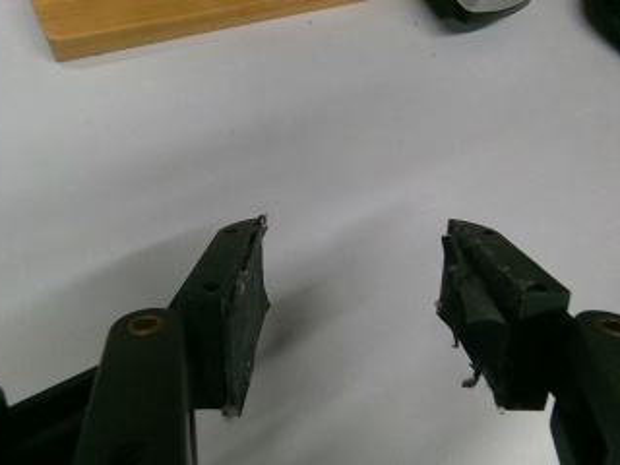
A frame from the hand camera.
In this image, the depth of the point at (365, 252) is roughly 149 mm.
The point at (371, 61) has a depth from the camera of 179 mm.
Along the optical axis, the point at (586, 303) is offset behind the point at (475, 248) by 83 mm.
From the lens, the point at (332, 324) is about 138 mm away.
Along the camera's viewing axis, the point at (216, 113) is 152 mm out.
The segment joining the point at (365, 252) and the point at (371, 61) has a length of 86 mm.
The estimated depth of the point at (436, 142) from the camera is 174 mm.
